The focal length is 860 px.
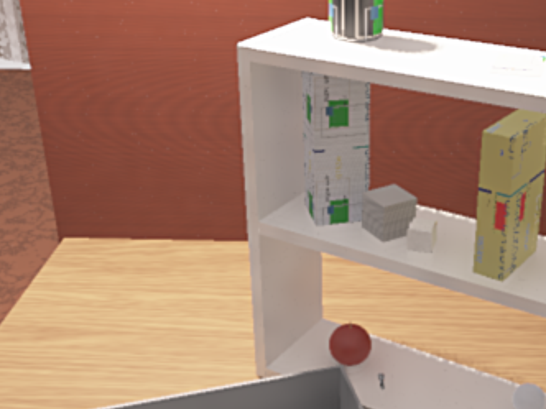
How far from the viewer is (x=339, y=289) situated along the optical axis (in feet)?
4.73

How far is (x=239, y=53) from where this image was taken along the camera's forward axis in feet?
3.40

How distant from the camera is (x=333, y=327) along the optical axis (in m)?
1.31

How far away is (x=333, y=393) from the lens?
1.14 meters

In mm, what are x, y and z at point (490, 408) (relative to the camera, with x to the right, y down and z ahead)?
(289, 271, 1119)

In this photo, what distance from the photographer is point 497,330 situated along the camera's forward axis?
4.299ft

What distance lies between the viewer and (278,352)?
4.085ft

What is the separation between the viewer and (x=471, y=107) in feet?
4.75

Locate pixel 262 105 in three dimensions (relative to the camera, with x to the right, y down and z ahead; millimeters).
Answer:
(-13, -123, 1074)

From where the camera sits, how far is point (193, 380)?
123.8 cm

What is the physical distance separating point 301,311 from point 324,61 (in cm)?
44.4

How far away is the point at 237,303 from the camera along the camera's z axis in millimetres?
1420

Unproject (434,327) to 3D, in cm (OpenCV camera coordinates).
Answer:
(25.3, 19.3, 132.7)
